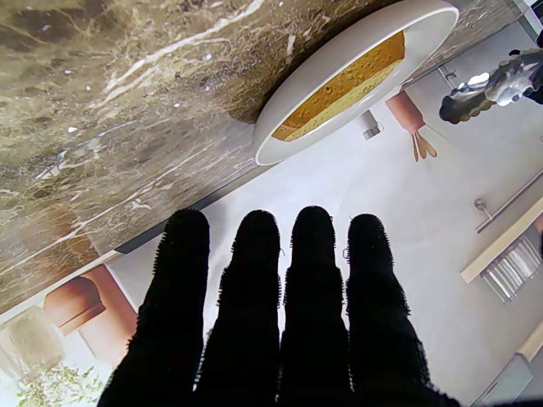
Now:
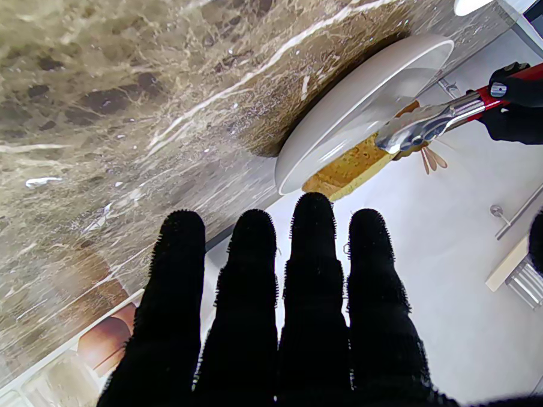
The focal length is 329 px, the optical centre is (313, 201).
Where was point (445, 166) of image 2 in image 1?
[435, 155]
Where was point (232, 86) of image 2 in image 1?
[203, 32]
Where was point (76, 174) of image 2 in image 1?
[17, 110]
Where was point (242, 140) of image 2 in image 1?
[219, 100]
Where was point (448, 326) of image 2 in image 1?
[420, 313]
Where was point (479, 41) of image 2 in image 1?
[484, 28]
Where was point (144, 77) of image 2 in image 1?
[92, 2]
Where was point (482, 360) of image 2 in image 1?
[450, 348]
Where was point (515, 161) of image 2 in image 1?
[505, 156]
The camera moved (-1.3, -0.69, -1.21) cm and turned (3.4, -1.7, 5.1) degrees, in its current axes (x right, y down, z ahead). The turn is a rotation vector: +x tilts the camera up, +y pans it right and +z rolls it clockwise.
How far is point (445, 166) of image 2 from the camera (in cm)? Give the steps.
In image 1: (435, 155)
Lens distortion: small
Corrected for the turn = (435, 155) rotated by (-3.4, 1.7, -5.1) degrees = (442, 163)
Shift in x = 442 − 445 = -3 px, too small to triangulate
Estimated depth ≈ 81.6 cm
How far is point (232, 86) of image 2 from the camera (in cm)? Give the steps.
In image 1: (203, 32)
Lens distortion: small
Corrected for the turn = (203, 32) rotated by (-3.4, 1.7, -5.1) degrees = (203, 67)
Shift in x = 203 − 232 = -29 px
Pixels from centre = 203 − 313 = -110 px
Depth = (focal length × move right − pixels from centre × move ahead) ÷ shift = (329 × (-1.3) − (-110) × (-1.21)) ÷ (-29) = (-427.7 − 133.1) ÷ (-29) = -560.8 ÷ (-29) = 19.3 cm
